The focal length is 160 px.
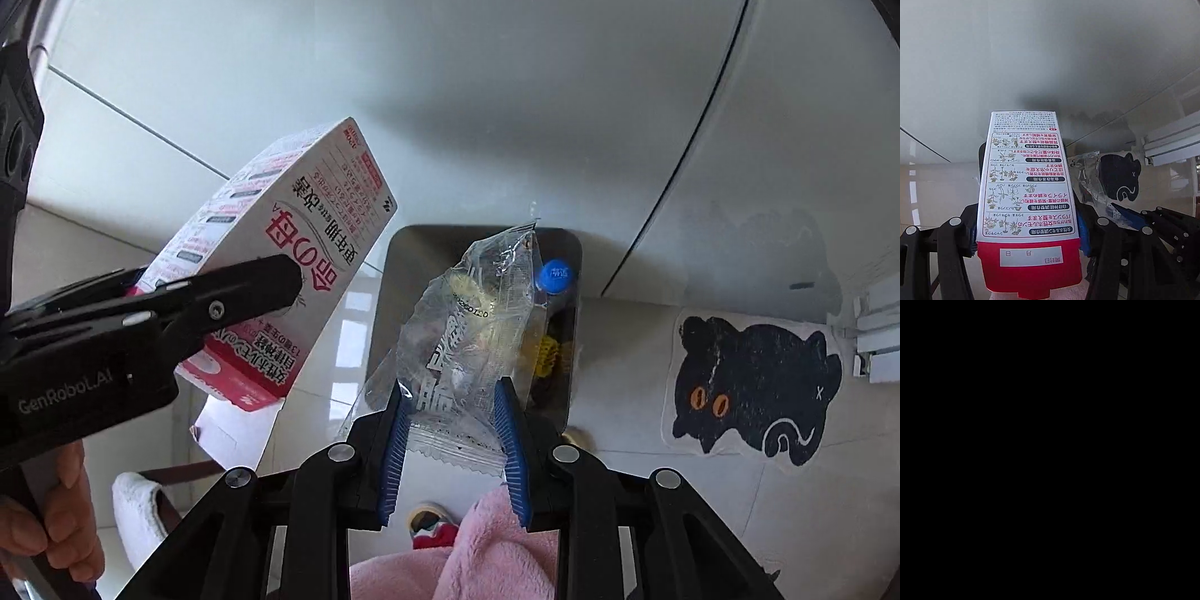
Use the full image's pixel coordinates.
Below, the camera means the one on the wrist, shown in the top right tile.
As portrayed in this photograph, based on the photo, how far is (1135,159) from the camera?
0.955m

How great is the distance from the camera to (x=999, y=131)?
112mm

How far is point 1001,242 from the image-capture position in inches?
2.60

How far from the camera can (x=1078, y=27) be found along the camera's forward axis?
8.1cm

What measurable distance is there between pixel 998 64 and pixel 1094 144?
1.639 ft

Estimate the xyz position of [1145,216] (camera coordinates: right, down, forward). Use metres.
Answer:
(0.109, 0.072, 0.142)

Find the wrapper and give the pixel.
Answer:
(1085, 176)

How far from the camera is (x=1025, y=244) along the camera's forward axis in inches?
2.67

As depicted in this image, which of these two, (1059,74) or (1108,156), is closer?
(1059,74)

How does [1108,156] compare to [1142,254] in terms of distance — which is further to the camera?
[1108,156]

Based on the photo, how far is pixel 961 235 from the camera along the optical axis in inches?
2.46

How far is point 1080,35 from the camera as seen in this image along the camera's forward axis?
9.0 centimetres

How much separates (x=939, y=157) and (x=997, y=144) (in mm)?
435

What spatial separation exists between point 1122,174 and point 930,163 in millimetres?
999

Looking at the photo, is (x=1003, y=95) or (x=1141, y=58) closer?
(x=1141, y=58)

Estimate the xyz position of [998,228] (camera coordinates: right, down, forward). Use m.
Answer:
(-0.025, 0.040, 0.070)

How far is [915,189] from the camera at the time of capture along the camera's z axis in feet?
1.583

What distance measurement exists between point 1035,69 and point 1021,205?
0.110 meters
